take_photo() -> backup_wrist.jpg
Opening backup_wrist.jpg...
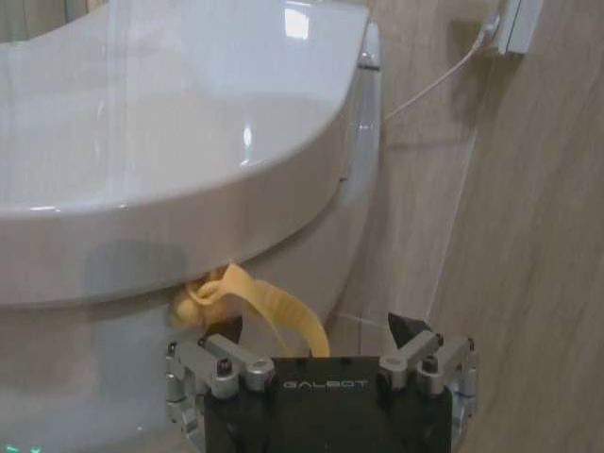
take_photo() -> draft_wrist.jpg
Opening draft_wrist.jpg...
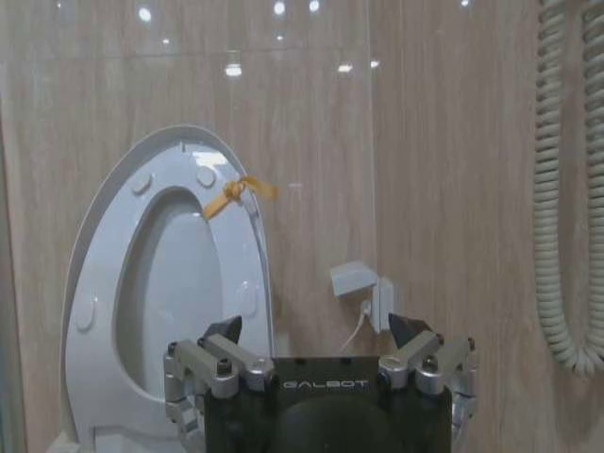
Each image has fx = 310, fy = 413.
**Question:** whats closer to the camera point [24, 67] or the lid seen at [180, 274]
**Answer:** the lid seen at [180, 274]

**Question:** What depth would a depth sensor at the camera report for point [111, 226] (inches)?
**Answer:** 23.7 inches

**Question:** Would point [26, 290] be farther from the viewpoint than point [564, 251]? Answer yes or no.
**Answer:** yes

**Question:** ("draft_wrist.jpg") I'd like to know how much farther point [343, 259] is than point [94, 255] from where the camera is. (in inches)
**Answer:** 13.4 inches

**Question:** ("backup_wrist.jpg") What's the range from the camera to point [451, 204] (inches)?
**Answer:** 27.5 inches

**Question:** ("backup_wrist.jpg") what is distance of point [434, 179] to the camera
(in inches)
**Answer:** 27.4 inches

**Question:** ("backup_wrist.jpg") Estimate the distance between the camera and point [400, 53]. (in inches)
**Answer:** 26.1 inches

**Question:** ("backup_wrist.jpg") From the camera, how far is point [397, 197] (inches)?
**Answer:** 28.4 inches

